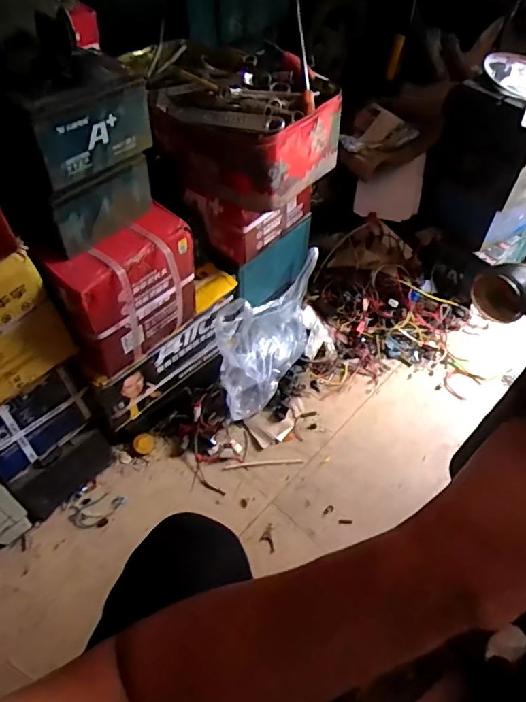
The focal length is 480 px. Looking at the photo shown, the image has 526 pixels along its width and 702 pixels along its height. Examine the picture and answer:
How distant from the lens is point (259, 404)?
0.998 m

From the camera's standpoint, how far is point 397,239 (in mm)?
1231

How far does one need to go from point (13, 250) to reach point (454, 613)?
58.4 centimetres

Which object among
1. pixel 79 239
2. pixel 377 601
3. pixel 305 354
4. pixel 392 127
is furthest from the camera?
pixel 392 127

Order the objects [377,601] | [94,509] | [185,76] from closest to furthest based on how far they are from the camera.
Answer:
1. [377,601]
2. [185,76]
3. [94,509]

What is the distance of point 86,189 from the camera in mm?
600

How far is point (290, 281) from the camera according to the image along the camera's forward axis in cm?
110.0

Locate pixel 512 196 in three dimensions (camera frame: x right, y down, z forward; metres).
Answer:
(0.545, -0.338, 1.035)

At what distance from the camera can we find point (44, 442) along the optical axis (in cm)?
81.9

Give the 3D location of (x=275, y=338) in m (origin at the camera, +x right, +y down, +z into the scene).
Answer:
(0.027, -0.028, 1.039)

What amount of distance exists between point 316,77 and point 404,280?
0.562 m

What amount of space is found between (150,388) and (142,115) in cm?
48.5

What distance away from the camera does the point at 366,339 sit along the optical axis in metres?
1.176

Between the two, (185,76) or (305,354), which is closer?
(185,76)

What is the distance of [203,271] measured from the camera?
905mm

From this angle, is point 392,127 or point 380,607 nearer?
point 380,607

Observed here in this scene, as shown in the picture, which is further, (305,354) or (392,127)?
(392,127)

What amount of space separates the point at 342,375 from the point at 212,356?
1.042 feet

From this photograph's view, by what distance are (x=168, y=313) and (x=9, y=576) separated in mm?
545

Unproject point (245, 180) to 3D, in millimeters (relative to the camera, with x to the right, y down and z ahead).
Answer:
(-27, -270, 755)

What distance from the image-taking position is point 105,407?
2.783 ft

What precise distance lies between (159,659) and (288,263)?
0.844 metres

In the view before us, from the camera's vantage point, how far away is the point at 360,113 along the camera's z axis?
1390mm
